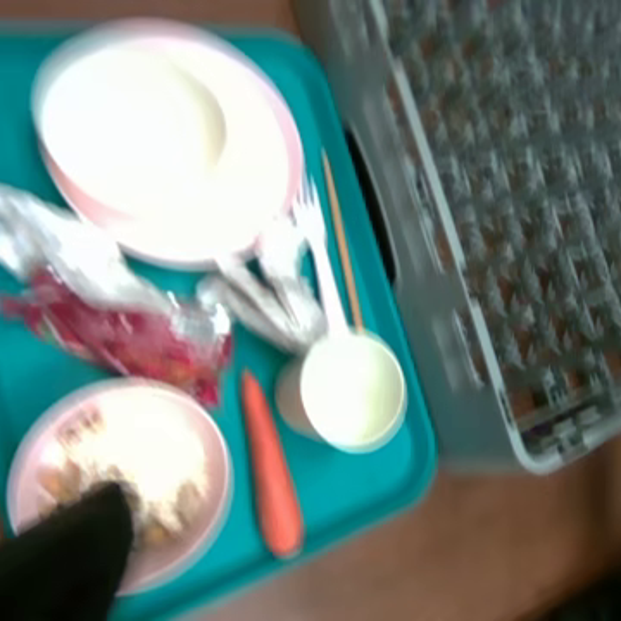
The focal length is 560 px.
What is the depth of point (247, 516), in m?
0.40
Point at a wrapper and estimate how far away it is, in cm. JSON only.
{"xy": [90, 307], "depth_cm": 35.5}
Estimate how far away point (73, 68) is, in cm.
35.1
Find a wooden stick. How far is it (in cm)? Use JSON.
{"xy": [335, 206], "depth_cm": 48.0}
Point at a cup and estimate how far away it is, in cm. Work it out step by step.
Position in the image: (342, 385)
Endpoints: (323, 441), (368, 334)
Size in pixels = sqrt((368 - 323)^2 + (441 - 334)^2) = 116 px
Physical size: about 7.7 cm
Depth = focal length * physical size / size in pixels = 560 * 7.7 / 116 = 37.2 cm
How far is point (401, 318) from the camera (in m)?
0.48
